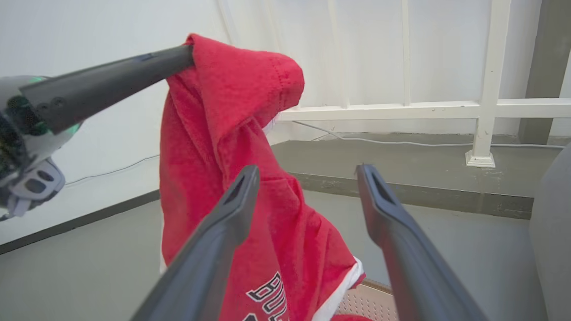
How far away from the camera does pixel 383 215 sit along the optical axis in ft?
0.259

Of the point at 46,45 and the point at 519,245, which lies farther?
the point at 46,45

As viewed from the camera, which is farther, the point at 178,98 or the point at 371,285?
the point at 371,285

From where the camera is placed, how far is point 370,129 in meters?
1.055

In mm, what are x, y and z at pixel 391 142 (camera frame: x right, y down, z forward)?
(395, -65, 896)

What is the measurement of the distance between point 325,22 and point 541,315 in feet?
3.355

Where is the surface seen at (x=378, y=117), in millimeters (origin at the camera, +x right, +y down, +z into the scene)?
(298, -139, 771)

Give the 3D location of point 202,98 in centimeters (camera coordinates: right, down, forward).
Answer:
(-4.8, -3.6, 14.5)

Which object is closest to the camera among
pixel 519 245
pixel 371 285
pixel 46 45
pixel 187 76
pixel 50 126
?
pixel 50 126

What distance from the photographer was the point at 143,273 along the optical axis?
764mm

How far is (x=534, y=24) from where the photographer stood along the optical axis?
2.091 ft

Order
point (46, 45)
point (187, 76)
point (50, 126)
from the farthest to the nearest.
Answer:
1. point (46, 45)
2. point (187, 76)
3. point (50, 126)

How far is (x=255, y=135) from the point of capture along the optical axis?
15.9 cm

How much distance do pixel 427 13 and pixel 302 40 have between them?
0.469 metres

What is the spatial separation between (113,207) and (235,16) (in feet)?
2.969

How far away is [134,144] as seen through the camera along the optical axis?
972 mm

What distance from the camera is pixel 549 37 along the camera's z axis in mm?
592

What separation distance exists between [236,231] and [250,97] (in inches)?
3.51

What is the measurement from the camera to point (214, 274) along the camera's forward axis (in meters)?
0.068

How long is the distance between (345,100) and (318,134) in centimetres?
32.0

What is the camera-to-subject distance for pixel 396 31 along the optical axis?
2.707ft

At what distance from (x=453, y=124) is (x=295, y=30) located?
716 millimetres

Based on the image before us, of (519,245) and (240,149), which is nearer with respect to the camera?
(240,149)
